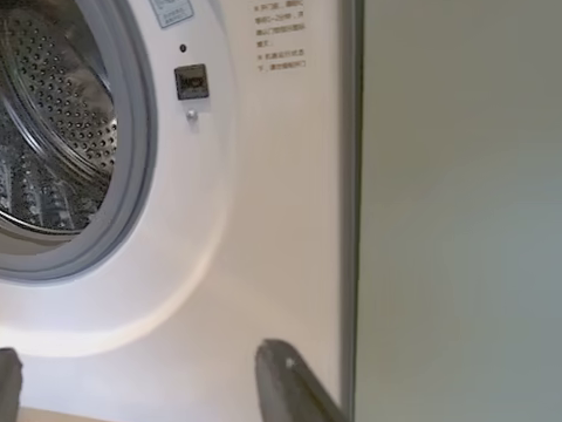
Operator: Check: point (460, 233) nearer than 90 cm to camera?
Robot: Yes.
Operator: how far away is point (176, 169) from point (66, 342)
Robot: 23.6 cm.
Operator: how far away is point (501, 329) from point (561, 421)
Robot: 9.1 cm.
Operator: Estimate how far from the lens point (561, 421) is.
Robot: 44.4 cm.
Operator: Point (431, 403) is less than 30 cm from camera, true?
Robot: No.
